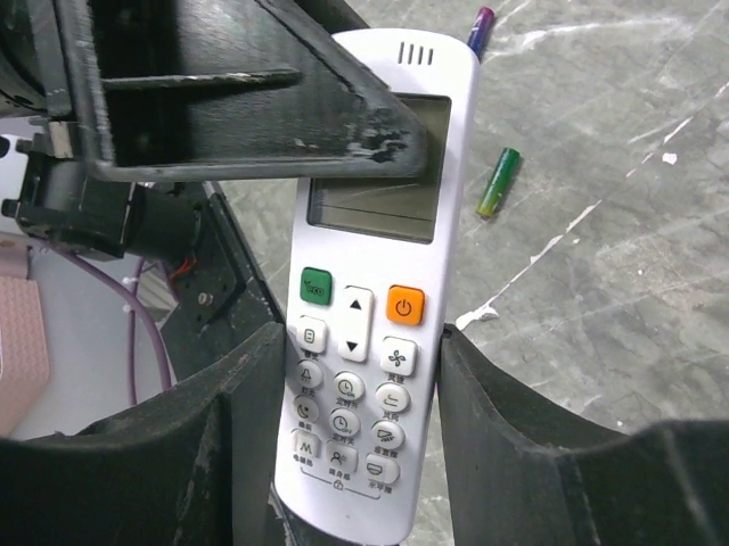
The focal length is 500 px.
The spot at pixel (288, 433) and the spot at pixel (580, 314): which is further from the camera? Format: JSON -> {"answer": "spot at pixel (580, 314)"}
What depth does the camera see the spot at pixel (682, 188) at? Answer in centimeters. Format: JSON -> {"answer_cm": 23.9}
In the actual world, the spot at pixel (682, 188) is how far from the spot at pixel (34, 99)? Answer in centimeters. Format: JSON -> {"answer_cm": 28.0}
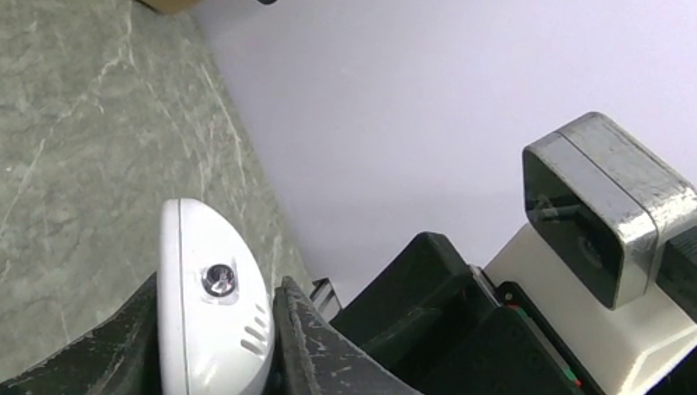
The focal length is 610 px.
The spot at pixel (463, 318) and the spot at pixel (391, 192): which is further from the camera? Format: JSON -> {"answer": "spot at pixel (391, 192)"}
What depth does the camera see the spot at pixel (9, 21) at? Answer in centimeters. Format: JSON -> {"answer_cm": 42.7}
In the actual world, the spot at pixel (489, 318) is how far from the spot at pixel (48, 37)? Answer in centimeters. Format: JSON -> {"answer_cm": 42.2}
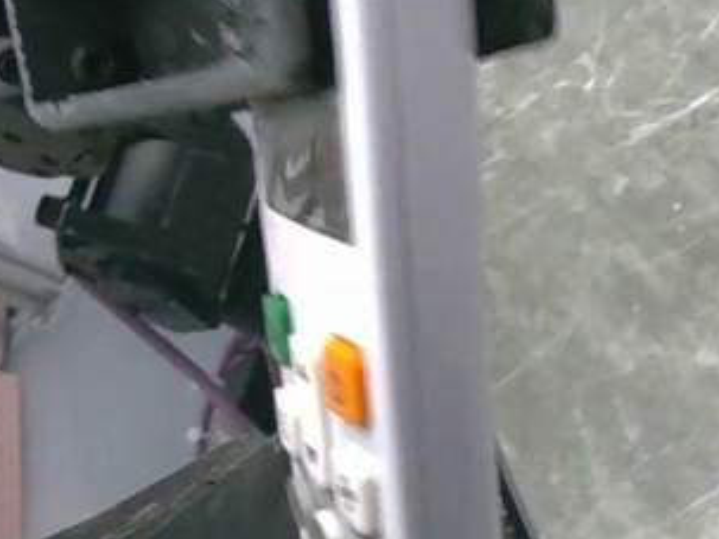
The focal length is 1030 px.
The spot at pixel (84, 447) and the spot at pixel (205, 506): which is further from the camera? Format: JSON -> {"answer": "spot at pixel (84, 447)"}
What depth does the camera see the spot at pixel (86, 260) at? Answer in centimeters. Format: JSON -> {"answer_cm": 43.5}
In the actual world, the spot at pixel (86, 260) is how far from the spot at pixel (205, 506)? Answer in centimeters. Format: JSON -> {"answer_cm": 33.0}
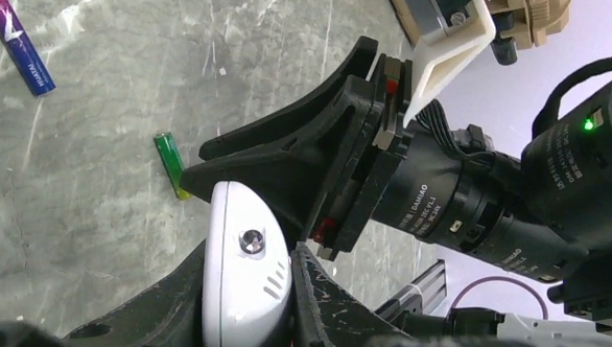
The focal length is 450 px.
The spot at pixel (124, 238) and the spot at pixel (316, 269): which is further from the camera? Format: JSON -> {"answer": "spot at pixel (124, 238)"}
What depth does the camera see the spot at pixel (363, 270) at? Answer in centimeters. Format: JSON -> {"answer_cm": 54.3}
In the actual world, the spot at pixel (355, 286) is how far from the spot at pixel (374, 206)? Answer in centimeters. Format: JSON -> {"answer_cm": 32.8}
